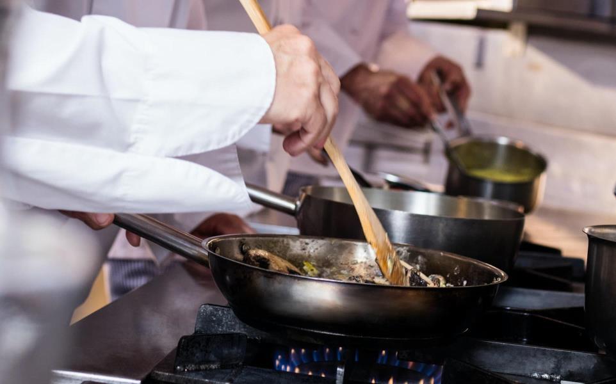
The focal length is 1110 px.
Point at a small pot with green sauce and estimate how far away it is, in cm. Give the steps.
Pixel: (496, 170)
Edges: (450, 161), (543, 180)
Apparent size = sqrt((543 - 450)^2 + (180 - 161)^2) = 95 px
Physical size ≈ 15.0 cm
Distance from the camera = focal length * physical size / apparent size = 1110 * 15.0 / 95 = 175.3 cm
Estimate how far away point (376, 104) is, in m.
1.963
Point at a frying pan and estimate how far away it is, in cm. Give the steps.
Pixel: (326, 294)
Edges: (114, 220), (486, 306)
Apparent size = sqrt((486 - 114)^2 + (306 - 220)^2) = 382 px
Physical size ≈ 29.7 cm
Distance from the camera = focal length * physical size / apparent size = 1110 * 29.7 / 382 = 86.3 cm
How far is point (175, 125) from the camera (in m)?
0.913
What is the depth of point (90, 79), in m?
0.894
